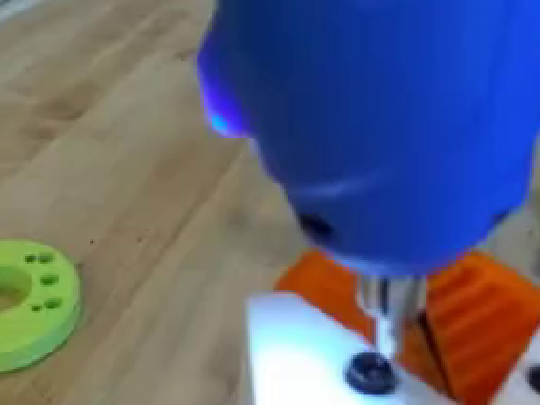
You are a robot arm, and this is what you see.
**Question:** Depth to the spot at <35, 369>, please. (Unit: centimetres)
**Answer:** The depth is 35.6cm.

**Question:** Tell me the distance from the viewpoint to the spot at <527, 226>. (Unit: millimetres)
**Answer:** Around 494mm.

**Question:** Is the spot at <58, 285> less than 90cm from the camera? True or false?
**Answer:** true

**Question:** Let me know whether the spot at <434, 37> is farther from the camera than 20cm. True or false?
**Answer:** false

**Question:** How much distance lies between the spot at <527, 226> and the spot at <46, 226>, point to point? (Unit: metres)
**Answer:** That's roughly 0.328m.

